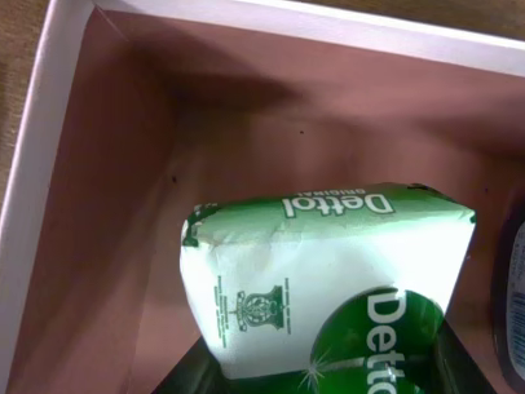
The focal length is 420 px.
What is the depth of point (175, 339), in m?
0.169
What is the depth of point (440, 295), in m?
0.073
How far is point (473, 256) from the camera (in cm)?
17.1
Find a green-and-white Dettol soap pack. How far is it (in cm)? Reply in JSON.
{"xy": [320, 270], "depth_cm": 6.9}
